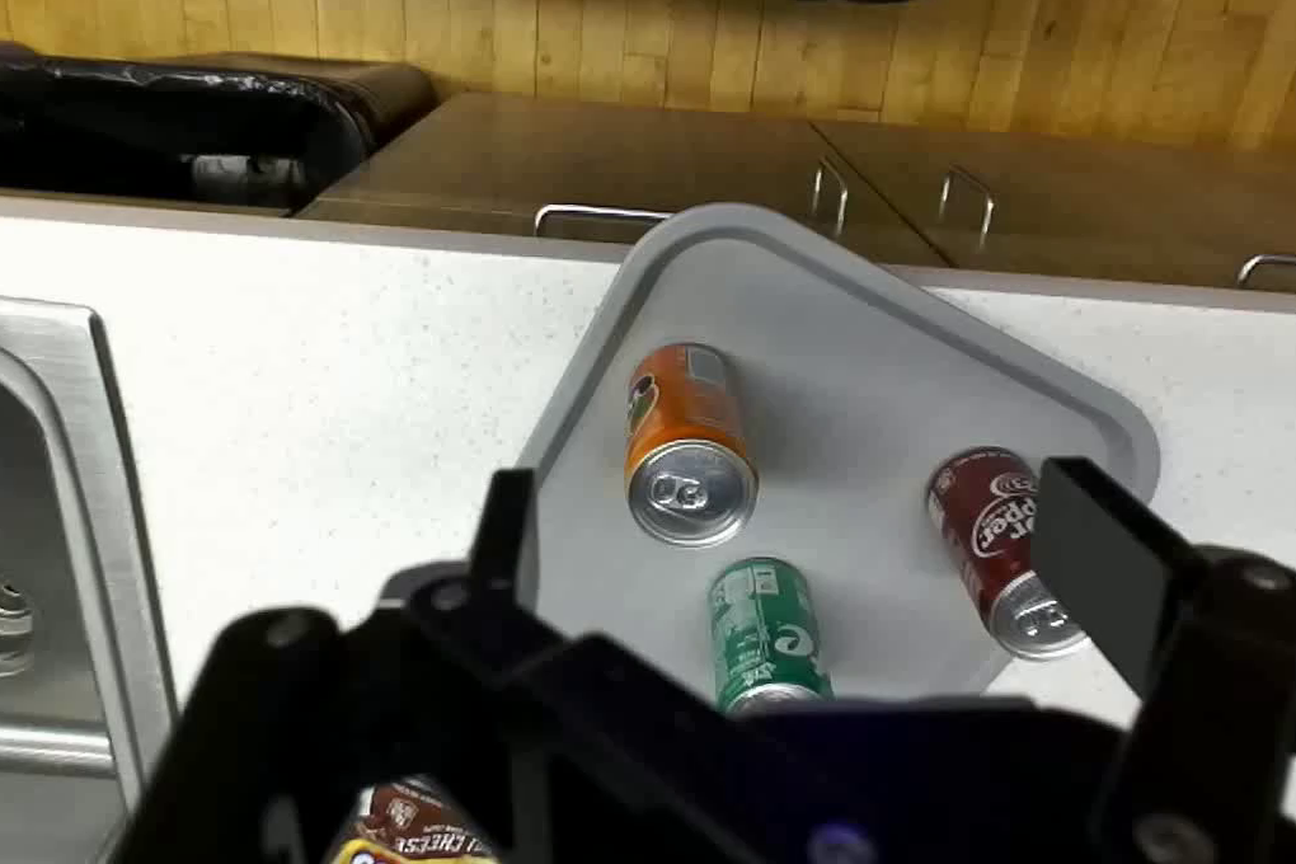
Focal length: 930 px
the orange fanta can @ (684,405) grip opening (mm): 51
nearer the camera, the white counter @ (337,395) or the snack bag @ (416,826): white counter
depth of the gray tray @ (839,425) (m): 0.489
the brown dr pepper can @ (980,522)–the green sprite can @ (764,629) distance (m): 0.116
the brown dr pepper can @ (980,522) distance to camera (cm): 43.9
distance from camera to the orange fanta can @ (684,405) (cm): 40.3
